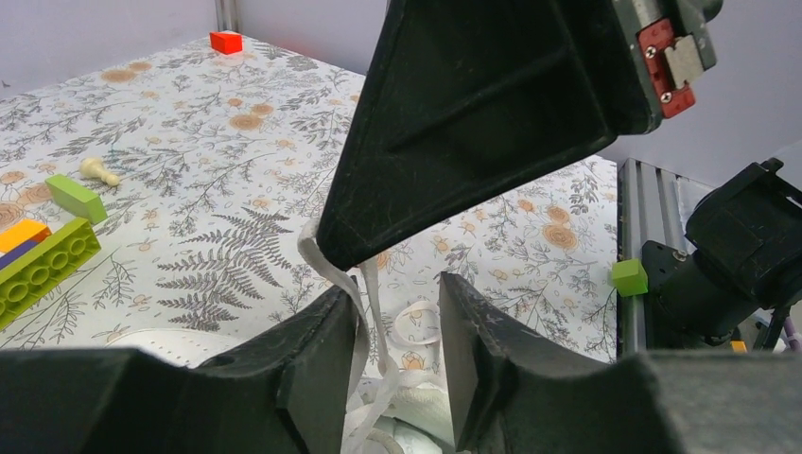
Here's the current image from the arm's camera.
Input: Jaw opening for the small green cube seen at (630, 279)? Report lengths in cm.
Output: ~3.1cm
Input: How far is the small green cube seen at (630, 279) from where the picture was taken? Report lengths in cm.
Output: ~39.1cm
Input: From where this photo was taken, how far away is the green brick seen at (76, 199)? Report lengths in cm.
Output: ~33.8cm
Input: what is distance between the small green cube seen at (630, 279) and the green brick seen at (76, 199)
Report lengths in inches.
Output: ~19.8in
